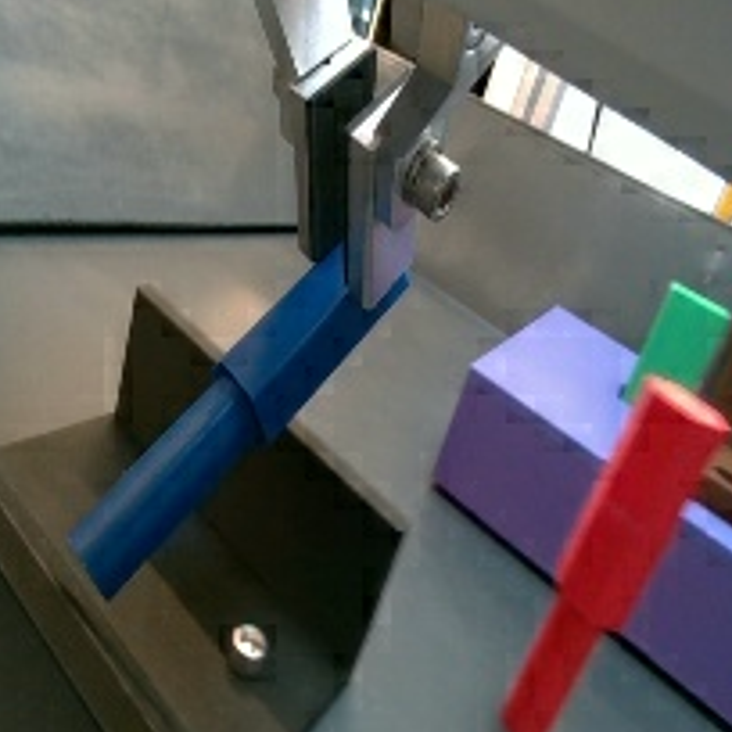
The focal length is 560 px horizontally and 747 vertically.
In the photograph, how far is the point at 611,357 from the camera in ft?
1.329

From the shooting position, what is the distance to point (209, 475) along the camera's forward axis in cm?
12.8

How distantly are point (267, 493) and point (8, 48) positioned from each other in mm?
291

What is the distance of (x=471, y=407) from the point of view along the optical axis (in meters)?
0.275

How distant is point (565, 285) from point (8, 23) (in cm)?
47.0

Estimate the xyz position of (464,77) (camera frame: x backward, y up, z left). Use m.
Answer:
(-0.104, 0.040, -0.018)

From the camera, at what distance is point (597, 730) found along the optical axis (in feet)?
0.692

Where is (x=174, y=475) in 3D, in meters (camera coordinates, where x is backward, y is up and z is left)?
(-0.123, -0.018, 0.043)

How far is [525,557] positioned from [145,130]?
33.4cm

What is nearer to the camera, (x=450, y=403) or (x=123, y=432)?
(x=123, y=432)

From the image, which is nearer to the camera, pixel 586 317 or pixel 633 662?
pixel 633 662

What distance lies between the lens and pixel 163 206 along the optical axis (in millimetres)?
396

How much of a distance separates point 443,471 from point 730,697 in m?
0.135

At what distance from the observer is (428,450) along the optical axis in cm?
32.1

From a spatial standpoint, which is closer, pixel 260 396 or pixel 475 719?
pixel 260 396

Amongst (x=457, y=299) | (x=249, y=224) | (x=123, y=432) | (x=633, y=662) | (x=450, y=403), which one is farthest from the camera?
(x=457, y=299)

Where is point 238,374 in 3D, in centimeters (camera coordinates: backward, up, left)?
(-13.3, -0.2, 3.1)

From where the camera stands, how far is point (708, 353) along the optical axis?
313mm

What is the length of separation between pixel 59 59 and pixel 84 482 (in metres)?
0.267

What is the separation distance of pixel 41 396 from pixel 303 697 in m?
0.142

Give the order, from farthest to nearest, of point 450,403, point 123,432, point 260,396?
point 450,403 > point 123,432 > point 260,396

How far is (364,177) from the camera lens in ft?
0.387

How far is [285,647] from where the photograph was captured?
0.170m
